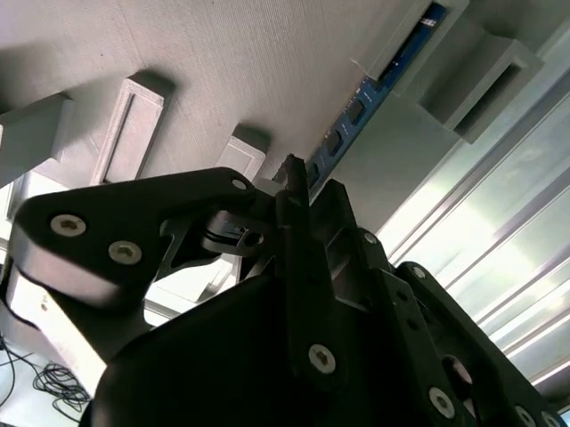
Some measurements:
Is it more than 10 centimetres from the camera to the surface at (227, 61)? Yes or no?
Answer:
yes
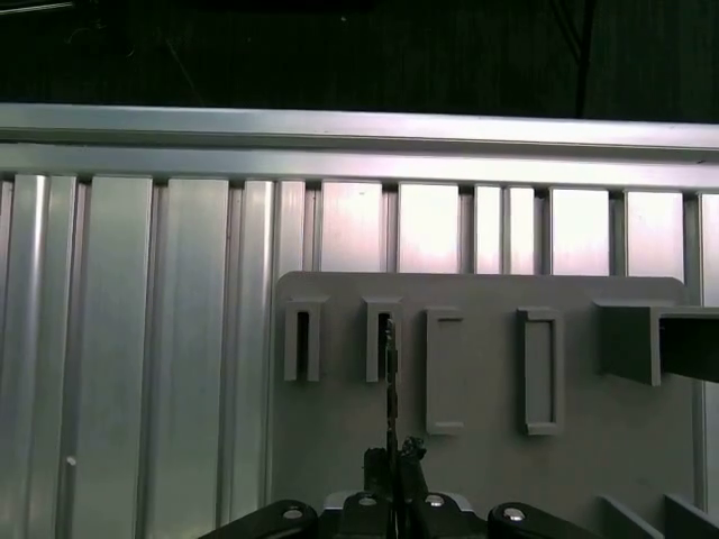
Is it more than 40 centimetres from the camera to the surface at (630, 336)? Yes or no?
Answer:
no
